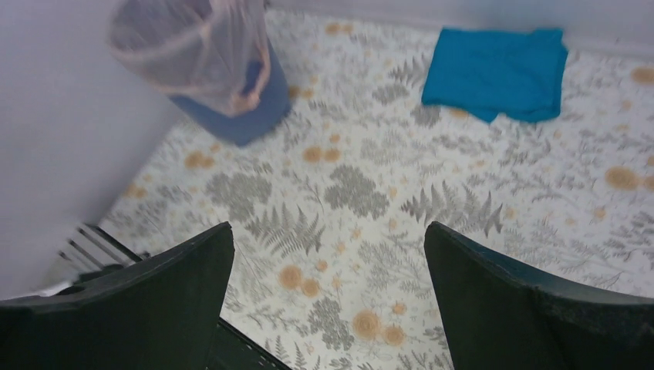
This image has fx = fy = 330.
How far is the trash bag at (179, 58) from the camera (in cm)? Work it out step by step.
Actual span ≈ 22.3 cm
Endpoints: (116, 58), (269, 58)
Apparent span = 269 - 116 = 153 px
Depth = focal length · actual span / apparent span = 330 · 22.3 / 153 = 48.1 cm
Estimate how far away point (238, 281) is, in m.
0.578
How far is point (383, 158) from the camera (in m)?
0.608
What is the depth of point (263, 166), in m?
0.674
